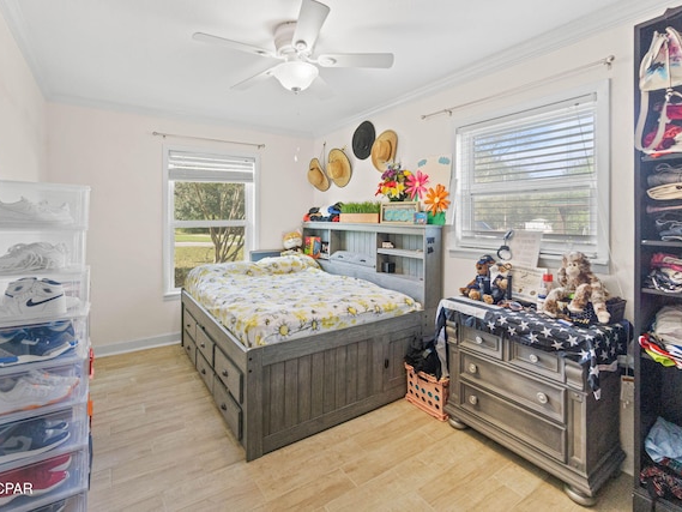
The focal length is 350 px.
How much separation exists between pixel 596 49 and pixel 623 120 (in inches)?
18.1

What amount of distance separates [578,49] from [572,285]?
1.41 meters

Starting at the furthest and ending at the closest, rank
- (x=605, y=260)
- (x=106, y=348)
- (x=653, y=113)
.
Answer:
1. (x=106, y=348)
2. (x=605, y=260)
3. (x=653, y=113)

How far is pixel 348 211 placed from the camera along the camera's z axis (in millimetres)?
3760

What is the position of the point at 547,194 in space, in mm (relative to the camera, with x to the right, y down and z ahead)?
(1344, -400, 2334)

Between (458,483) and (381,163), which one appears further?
(381,163)

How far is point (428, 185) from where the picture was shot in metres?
3.05

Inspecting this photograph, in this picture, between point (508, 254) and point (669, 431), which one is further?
point (508, 254)

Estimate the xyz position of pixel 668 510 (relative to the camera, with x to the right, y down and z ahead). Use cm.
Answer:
(142, 110, 157)

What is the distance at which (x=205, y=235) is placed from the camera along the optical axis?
13.5 feet

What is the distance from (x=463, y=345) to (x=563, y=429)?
65cm

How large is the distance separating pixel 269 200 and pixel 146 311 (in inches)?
74.2

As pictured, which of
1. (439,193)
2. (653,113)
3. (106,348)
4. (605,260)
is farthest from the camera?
(106,348)

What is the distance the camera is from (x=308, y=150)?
468 centimetres

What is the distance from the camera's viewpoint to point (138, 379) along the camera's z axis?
295 cm

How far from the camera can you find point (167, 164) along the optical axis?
3.73 metres

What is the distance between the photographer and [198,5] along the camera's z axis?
6.13 ft

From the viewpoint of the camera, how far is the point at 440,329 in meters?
2.42

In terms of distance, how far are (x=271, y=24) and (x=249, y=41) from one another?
0.27 metres

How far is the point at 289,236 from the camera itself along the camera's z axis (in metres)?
4.47

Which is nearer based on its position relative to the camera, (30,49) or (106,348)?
(30,49)

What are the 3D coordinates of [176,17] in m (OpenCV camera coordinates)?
(-0.95, -1.37, 1.98)

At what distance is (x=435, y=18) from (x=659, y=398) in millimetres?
2368
